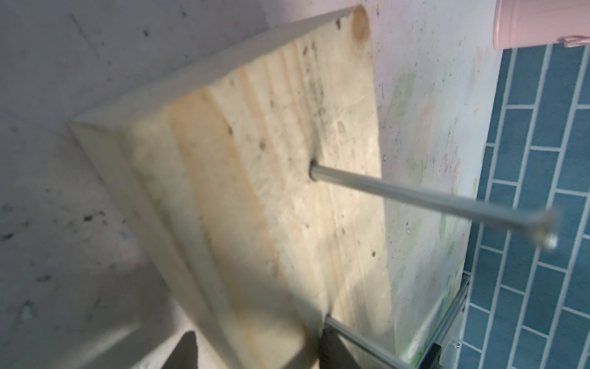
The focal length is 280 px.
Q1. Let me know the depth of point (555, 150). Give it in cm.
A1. 51.8 centimetres

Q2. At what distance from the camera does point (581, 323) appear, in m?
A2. 0.547 metres

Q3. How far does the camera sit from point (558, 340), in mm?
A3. 572 millimetres

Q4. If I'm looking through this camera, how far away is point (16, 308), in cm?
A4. 6.0 centimetres

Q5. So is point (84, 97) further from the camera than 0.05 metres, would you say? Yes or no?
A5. yes

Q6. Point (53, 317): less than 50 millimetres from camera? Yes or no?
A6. no

